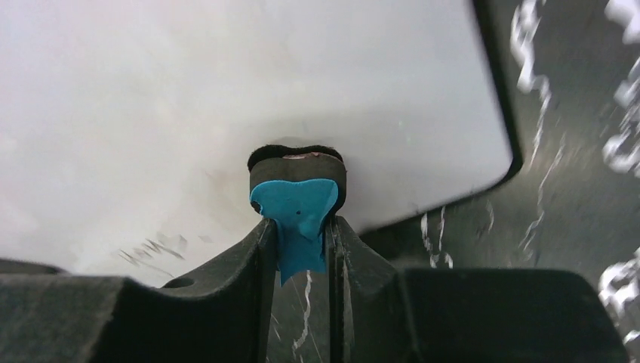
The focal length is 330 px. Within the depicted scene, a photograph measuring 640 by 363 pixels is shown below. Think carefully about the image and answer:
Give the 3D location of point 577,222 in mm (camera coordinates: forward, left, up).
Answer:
(179, -142, -21)

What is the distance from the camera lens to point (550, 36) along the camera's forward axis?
18.5 centimetres

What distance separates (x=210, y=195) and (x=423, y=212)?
128 millimetres

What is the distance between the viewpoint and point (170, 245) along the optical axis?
20.1cm

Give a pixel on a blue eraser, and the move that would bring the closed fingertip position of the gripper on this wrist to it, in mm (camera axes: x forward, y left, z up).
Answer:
[296,205], offset (-29, 0, 10)

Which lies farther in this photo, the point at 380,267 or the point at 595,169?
the point at 595,169

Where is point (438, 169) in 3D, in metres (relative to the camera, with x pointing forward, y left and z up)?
(0.166, -0.060, 0.008)

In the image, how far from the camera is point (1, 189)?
0.533ft

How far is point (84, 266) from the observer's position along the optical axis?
21.2cm

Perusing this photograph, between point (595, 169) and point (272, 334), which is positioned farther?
point (272, 334)

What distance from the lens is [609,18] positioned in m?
0.174

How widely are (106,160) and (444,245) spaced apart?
0.193m

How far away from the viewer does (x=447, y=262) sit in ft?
0.676

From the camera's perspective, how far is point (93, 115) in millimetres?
131

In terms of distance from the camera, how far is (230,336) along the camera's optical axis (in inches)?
2.41

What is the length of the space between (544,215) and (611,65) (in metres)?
0.087

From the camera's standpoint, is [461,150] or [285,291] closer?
[461,150]

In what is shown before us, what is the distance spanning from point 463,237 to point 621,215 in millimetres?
79
